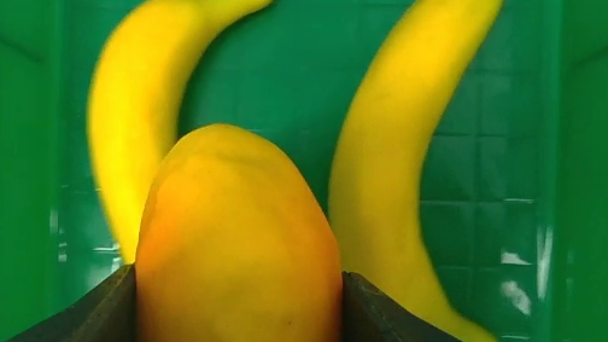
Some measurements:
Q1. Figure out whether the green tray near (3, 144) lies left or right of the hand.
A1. left

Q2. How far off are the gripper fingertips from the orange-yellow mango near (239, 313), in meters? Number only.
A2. 0.043

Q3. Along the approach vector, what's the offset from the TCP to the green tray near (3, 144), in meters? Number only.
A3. 0.064

